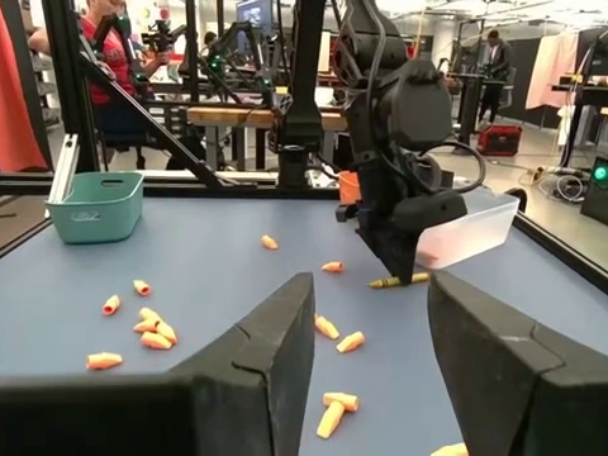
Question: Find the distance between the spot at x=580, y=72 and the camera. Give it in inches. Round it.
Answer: About 124in from the camera.

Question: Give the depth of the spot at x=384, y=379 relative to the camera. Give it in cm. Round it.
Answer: 33cm.

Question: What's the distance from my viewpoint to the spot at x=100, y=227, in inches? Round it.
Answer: Around 22in.

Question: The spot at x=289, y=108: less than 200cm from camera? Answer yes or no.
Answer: Yes

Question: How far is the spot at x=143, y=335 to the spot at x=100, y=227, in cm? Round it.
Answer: Estimated: 24cm.

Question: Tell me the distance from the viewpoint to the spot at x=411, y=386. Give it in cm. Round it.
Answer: Estimated at 32cm.

